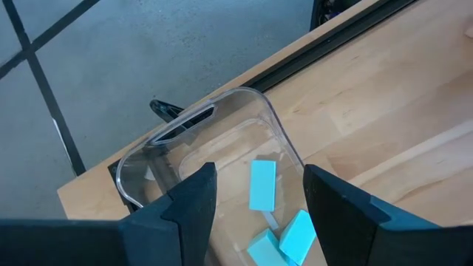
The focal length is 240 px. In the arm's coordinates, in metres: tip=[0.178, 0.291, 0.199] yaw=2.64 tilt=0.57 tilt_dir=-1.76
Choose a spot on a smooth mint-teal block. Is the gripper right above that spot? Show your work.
Smooth mint-teal block: pixel (263, 167)
Where the gripper would land: (278, 180)
Gap right in the image ≈ -0.017 m
Gap up in the image ≈ 0.017 m
Image right, in the arm's axes = (cos(yaw), sin(yaw)) = (cos(2.64), sin(2.64)) = (-0.877, 0.481)
Image up, in the arm's axes = (-sin(yaw), cos(yaw)) = (-0.481, -0.877)
Move = gap right × image right + gap up × image up = -0.017 × (-0.877, 0.481) + 0.017 × (-0.481, -0.877) = (0.007, -0.023) m
Target = tip + move = (0.178, 0.291) + (0.007, -0.023) = (0.185, 0.268) m
Distance to move = √(0.007² + (-0.023)²) = 0.024 m
Lined up (within 0.02 m)? 0.024 ≥ 0.02, so no
